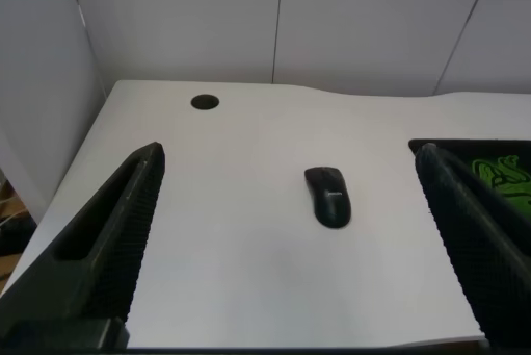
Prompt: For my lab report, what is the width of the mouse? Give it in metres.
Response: 0.050

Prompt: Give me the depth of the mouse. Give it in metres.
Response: 0.516

